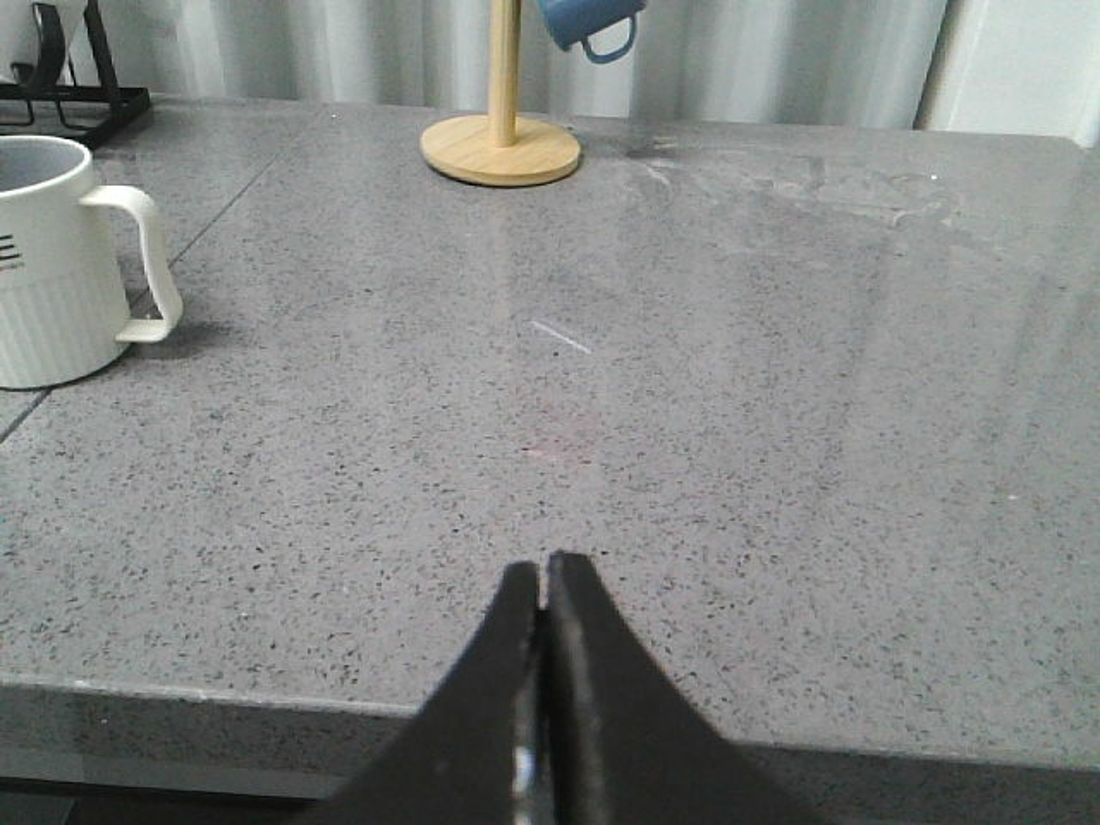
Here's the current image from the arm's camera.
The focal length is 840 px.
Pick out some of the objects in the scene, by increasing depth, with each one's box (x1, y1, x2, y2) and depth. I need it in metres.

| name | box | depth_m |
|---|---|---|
| white mug | [0, 136, 182, 388] | 0.386 |
| wooden mug stand | [421, 0, 581, 187] | 0.664 |
| black metal rack | [0, 0, 151, 148] | 0.731 |

